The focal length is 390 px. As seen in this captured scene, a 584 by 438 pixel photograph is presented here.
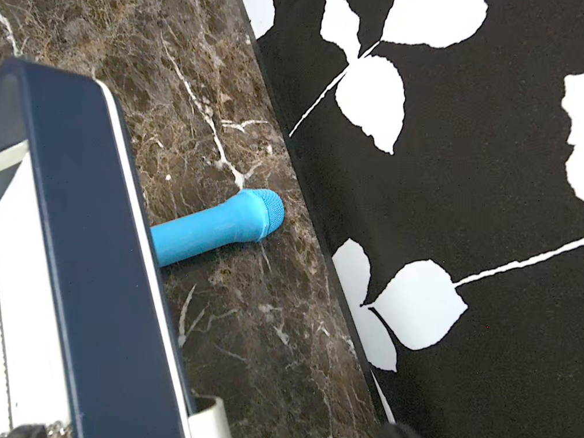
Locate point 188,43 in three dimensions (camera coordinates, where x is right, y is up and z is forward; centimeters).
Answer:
(-13.0, 20.3, 46.5)

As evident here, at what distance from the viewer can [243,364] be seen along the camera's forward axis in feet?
1.125

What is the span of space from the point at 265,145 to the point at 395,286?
0.203 m

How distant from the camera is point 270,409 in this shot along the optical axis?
34.2 centimetres

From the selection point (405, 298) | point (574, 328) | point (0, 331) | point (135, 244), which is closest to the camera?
point (135, 244)

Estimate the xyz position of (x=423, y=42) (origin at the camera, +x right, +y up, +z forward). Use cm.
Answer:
(11.4, 14.9, 38.7)

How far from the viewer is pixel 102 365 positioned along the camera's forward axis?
0.080 metres

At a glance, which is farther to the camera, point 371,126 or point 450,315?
point 371,126

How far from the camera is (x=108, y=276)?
8.8cm

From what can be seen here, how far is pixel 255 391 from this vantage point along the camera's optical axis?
34.0cm

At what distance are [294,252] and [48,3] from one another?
0.361 meters

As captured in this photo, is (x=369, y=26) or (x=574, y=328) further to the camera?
(x=369, y=26)

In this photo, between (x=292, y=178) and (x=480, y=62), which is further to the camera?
(x=292, y=178)

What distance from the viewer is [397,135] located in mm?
410

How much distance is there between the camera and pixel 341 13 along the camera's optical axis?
454 mm

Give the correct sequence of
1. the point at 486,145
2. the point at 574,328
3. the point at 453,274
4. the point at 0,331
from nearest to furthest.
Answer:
the point at 0,331 → the point at 574,328 → the point at 486,145 → the point at 453,274

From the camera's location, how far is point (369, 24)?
1.406 feet

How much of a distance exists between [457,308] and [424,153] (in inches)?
5.14

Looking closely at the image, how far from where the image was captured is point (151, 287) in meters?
0.094

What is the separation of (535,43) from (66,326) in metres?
0.360

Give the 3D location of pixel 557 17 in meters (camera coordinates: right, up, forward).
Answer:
(0.178, 0.131, 0.317)

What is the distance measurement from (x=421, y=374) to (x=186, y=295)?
0.760 feet

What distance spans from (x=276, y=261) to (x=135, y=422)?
32.9cm
